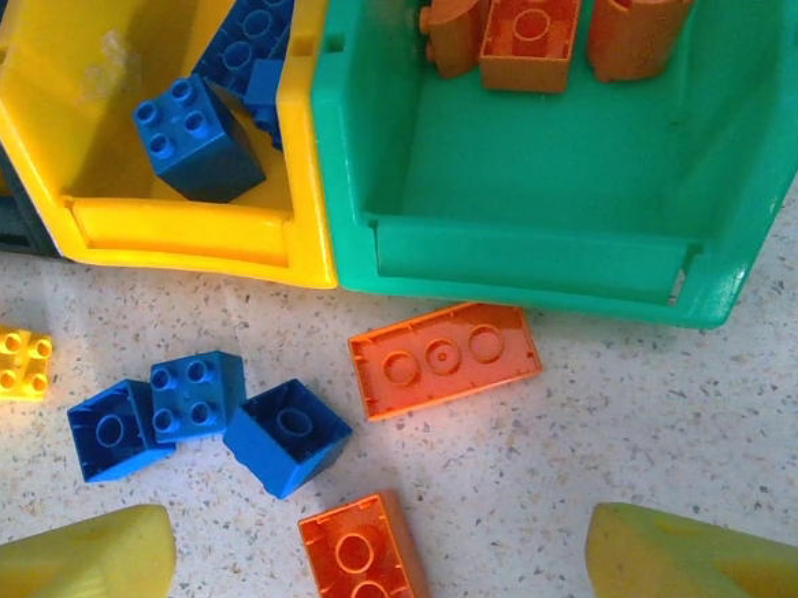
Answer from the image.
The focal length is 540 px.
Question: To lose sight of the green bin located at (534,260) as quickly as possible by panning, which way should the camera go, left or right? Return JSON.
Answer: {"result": "left"}

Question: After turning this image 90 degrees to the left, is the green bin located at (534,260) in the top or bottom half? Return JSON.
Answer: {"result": "top"}

